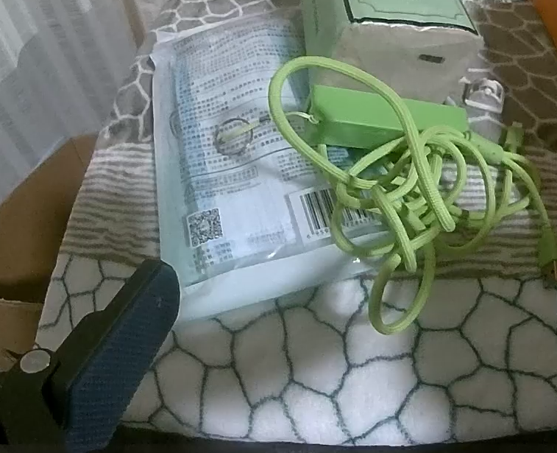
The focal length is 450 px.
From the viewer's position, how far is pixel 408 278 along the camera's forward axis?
0.231 metres

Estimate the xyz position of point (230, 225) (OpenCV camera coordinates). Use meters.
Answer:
(-0.026, 0.000, 0.243)

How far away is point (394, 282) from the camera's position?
0.758 feet

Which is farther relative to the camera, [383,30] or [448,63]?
[448,63]

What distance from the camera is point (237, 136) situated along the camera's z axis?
0.880 ft

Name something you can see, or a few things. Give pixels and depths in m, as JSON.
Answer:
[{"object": "plastic packet", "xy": [224, 177], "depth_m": 0.258}, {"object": "blanket", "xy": [335, 361], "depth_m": 0.215}]

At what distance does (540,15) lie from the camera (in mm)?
317

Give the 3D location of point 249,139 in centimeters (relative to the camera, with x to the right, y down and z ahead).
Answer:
(-1.8, -5.1, 26.5)

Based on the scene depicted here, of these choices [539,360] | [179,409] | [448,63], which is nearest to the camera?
[539,360]

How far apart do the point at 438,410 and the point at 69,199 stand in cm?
48.0

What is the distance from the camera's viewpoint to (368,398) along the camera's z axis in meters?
0.202

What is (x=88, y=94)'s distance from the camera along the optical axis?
1.720 ft

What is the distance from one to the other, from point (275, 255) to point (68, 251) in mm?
140

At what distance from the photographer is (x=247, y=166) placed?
10.17 inches

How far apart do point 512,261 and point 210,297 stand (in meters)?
0.160

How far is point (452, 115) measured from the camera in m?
0.247

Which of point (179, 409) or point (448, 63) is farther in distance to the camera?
point (448, 63)

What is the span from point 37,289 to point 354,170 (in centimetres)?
41.6
